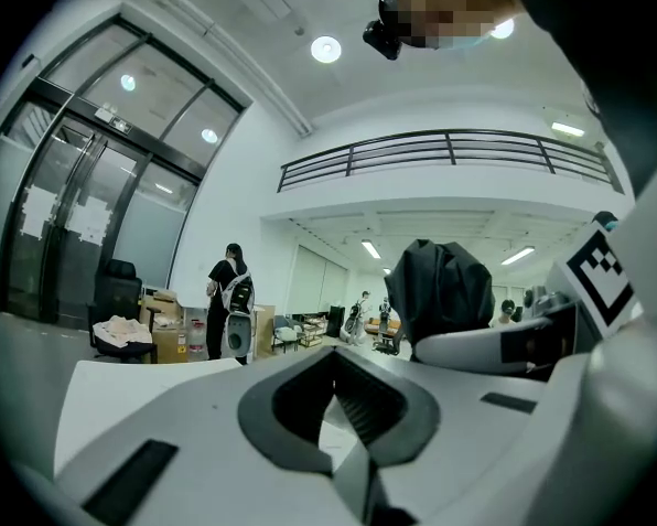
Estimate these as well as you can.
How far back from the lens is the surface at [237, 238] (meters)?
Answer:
2.71
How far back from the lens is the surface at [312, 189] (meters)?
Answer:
2.51
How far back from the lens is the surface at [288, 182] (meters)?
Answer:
3.18
